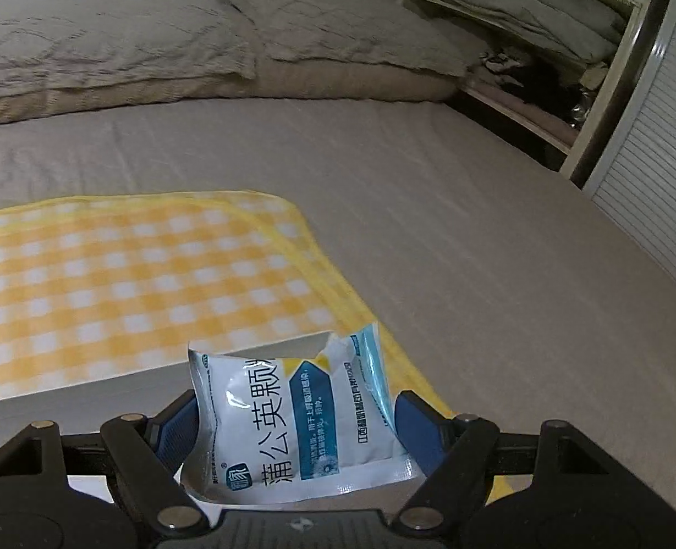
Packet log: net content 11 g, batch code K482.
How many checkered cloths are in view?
Just one
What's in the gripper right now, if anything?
The gripper is holding a white and blue sachet with Chinese text on it.
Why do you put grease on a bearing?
Grease cuts friction and wear between the moving parts and helps keep dirt and moisture out.
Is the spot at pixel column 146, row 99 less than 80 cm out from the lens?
Yes
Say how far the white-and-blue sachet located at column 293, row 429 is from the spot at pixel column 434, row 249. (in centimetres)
42.6 cm
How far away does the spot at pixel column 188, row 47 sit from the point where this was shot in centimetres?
65.0 cm
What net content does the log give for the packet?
11 g
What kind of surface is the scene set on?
A bed with a plain sheet
